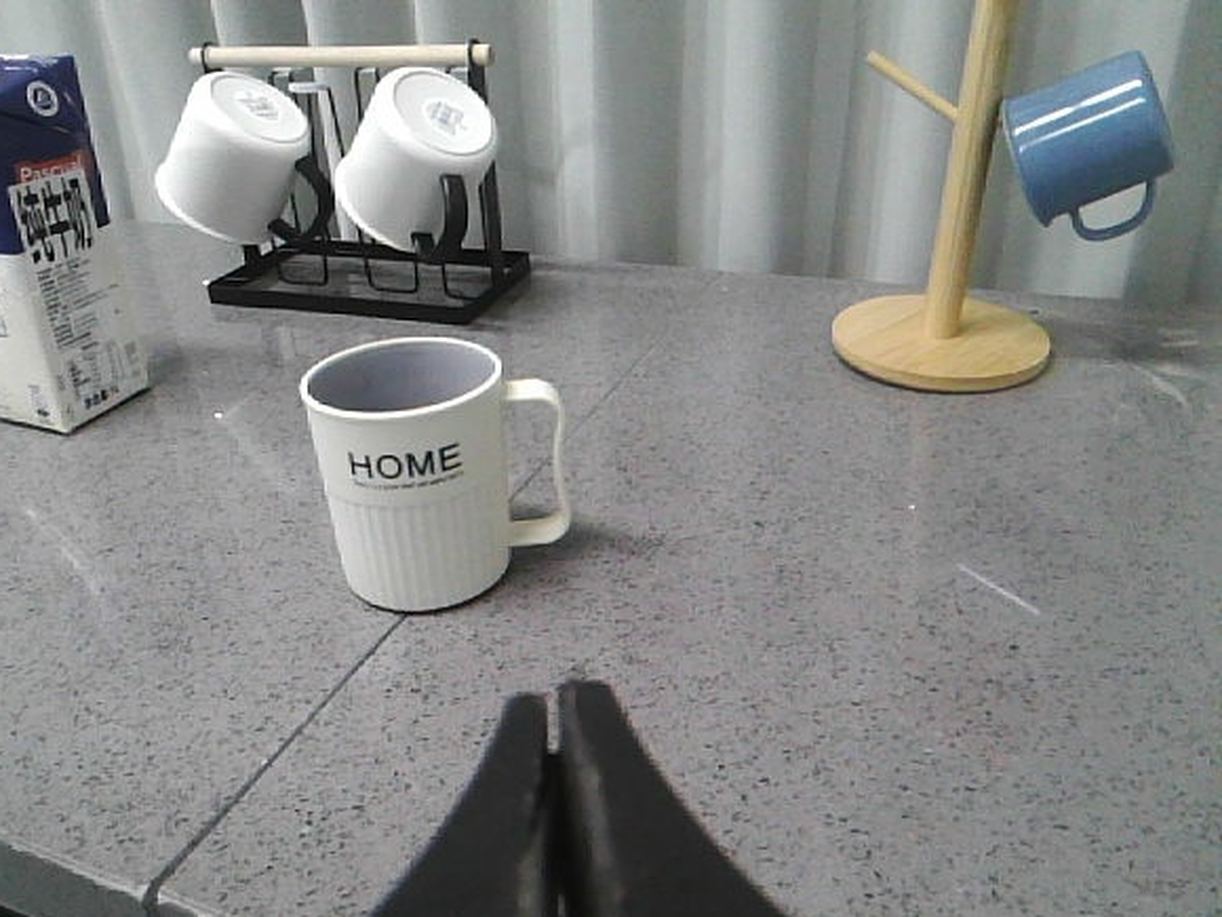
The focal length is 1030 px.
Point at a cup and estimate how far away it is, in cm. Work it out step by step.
Position in the image: (390, 388)
Edges: (416, 338), (477, 592)
Span in pixels = √((477 − 416)² + (592 − 338)²) = 261 px
Real span ≈ 11.4 cm
Distance from the camera = focal length × real span / span in pixels = 1030 × 11.4 / 261 = 45.0 cm
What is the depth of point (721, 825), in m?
0.340
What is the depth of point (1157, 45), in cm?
65.2
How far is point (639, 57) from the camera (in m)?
0.791
